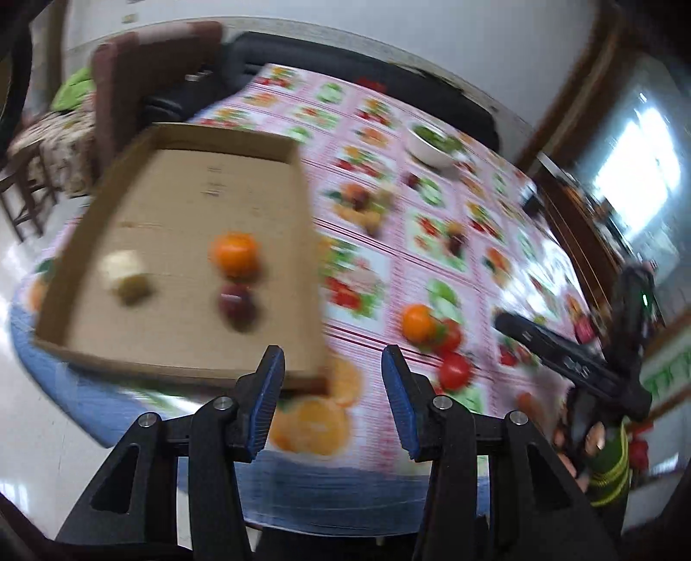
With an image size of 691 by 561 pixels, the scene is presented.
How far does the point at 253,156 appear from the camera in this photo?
1.042 ft

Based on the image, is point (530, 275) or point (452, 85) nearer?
point (530, 275)

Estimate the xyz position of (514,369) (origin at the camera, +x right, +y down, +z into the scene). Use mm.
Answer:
(212, 101, 246)

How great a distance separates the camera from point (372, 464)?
15.2 centimetres

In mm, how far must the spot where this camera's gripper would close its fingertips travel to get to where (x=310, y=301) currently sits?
64

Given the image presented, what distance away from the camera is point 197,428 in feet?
0.204

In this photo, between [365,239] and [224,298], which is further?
[365,239]

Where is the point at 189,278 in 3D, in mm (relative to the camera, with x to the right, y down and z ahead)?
(-113, -4, 190)

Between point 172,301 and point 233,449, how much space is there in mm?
149

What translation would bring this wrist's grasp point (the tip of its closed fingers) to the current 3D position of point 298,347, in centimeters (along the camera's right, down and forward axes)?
(-2.5, 1.2, 6.0)

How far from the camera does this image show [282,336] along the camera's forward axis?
0.192 meters

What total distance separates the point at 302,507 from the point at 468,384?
18.3 cm

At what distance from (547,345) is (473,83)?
193.4 centimetres

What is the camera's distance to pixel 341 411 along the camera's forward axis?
17.2cm

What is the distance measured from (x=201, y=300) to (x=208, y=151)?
23.1 centimetres

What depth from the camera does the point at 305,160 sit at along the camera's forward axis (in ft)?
1.172

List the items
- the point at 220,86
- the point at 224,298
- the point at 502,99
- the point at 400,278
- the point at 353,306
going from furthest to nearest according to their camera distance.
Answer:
the point at 502,99 → the point at 220,86 → the point at 400,278 → the point at 353,306 → the point at 224,298

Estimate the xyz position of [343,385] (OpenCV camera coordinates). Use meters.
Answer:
(0.008, 0.075, 0.187)

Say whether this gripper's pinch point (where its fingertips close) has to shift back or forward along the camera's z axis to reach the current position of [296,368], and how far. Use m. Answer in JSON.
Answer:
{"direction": "forward", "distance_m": 0.049}

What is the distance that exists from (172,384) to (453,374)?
21.4 cm

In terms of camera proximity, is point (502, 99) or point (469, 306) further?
point (502, 99)

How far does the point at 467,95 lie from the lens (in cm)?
127.4

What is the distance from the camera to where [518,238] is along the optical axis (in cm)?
44.5

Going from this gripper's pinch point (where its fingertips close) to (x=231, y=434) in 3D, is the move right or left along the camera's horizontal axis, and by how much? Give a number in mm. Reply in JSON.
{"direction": "left", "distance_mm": 29}

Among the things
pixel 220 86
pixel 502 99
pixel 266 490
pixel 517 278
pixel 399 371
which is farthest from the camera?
pixel 502 99

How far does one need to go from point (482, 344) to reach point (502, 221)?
13.24 inches

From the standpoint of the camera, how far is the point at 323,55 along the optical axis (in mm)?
1117
